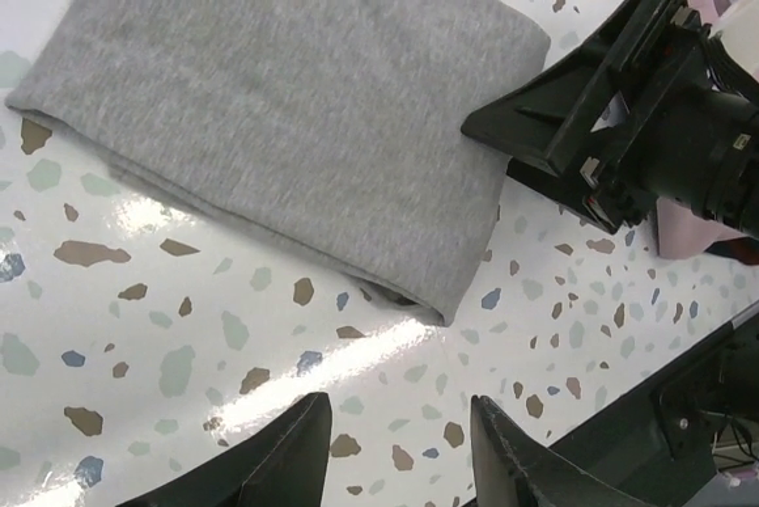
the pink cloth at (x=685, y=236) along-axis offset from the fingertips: 242 mm
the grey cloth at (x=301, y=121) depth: 290 mm
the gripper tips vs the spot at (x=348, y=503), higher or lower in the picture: higher
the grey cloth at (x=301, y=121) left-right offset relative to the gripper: left: 62 mm
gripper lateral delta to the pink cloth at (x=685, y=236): right: 219 mm
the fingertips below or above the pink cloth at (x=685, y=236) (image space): below
